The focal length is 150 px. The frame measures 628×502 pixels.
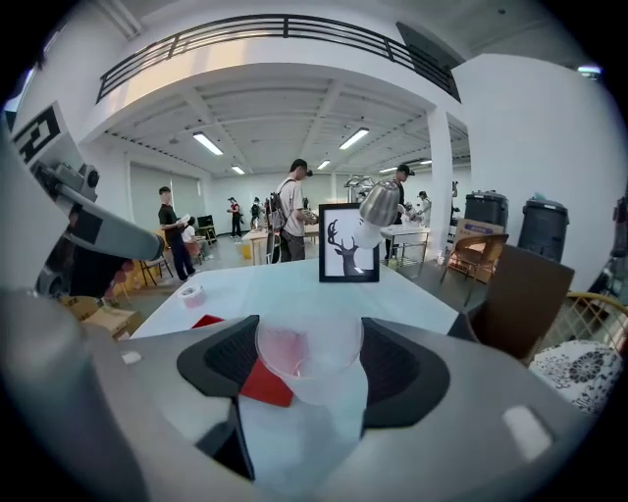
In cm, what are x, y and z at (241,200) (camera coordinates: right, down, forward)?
(-245.3, -163.4, 473.7)

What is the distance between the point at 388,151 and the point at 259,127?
3509 mm

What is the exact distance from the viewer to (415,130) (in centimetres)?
213.2

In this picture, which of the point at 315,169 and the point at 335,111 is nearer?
the point at 335,111

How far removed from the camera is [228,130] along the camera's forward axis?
237.3 cm

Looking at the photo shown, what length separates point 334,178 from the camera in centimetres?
481.3

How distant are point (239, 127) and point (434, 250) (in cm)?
417.2

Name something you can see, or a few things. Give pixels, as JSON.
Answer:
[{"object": "cup", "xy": [306, 343]}, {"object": "tray", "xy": [262, 383]}]

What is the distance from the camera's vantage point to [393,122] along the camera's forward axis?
2.235 m

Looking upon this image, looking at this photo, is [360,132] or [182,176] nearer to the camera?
[360,132]

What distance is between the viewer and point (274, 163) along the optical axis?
468.9cm

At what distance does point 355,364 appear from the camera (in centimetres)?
15.8

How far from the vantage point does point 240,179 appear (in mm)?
4600

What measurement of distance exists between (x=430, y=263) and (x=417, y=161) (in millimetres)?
3737

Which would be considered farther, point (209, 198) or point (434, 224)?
point (209, 198)

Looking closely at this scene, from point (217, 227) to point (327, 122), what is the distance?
187.38 inches

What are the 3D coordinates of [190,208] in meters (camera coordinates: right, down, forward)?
(-4.096, -1.321, 4.088)

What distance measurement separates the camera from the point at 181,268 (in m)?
2.169
